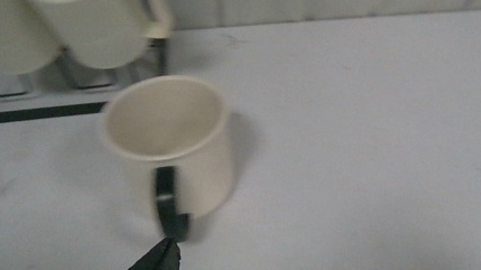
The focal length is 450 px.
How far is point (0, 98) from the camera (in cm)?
46.4
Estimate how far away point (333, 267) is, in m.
0.345
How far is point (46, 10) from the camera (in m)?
0.344
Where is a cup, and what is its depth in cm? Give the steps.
Position in the image: (164, 123)
Edge pixels: (142, 82), (212, 210)
Size in pixels = √((212 - 142)² + (210 - 82)²) = 146 px
Physical size ≈ 11.8 cm
Distance = focal length × physical size / size in pixels = 450 × 11.8 / 146 = 36.4 cm
